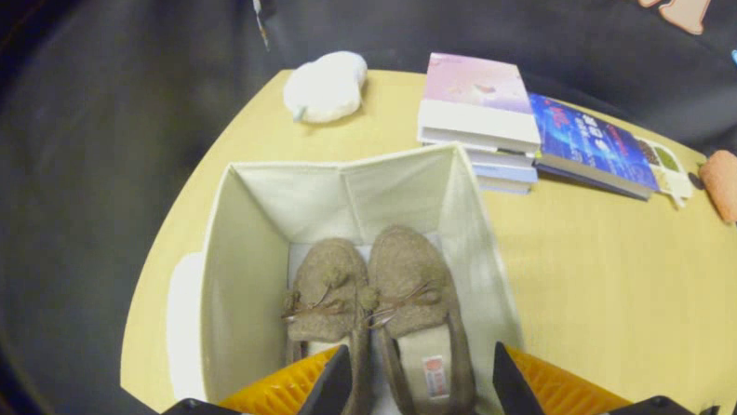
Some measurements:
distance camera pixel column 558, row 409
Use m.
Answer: Close to 0.062 m.
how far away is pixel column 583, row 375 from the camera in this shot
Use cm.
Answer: It's roughly 22.3 cm from the lens.
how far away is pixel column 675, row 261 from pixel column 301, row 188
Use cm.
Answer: approx 54.3 cm
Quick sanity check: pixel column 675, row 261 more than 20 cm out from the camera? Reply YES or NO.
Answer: YES
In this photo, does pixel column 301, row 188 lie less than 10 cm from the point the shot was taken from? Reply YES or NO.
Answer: NO
